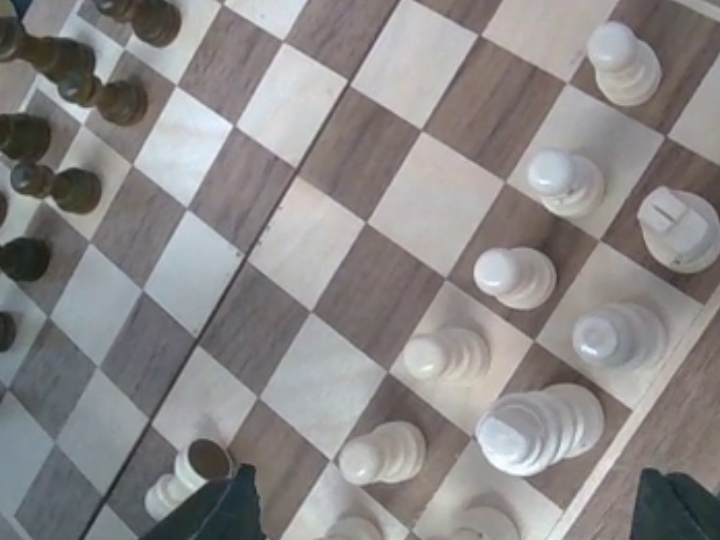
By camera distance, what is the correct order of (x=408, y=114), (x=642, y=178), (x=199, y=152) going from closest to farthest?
(x=642, y=178)
(x=408, y=114)
(x=199, y=152)

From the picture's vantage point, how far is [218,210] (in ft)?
0.84

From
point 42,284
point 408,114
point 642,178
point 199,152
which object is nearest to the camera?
point 642,178

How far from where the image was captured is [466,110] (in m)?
0.22

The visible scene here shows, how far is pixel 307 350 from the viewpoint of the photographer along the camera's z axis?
237mm

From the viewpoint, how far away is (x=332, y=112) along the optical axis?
240 mm

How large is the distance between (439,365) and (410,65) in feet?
0.29

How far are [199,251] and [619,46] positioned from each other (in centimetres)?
14.3

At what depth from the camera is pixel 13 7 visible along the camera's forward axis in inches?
13.78

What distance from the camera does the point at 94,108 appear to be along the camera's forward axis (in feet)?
0.94

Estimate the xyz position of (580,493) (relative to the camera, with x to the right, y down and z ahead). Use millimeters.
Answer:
(54, 55, 197)

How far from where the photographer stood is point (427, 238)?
222 mm

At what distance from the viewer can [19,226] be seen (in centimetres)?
30.0

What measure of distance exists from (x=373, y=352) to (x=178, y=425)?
0.231 ft

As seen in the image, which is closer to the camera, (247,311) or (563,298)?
(563,298)

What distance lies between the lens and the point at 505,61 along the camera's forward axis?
0.22 metres

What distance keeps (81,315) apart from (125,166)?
0.171 ft

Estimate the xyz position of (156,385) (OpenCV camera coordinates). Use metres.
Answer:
(-0.064, 0.036, 0.261)

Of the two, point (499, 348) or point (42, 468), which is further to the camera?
point (42, 468)

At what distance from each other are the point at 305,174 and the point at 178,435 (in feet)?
0.29

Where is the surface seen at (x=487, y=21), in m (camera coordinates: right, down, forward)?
(0.035, -0.069, 0.219)

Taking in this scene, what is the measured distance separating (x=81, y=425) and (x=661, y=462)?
0.18 m

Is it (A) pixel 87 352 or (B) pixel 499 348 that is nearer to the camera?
(B) pixel 499 348
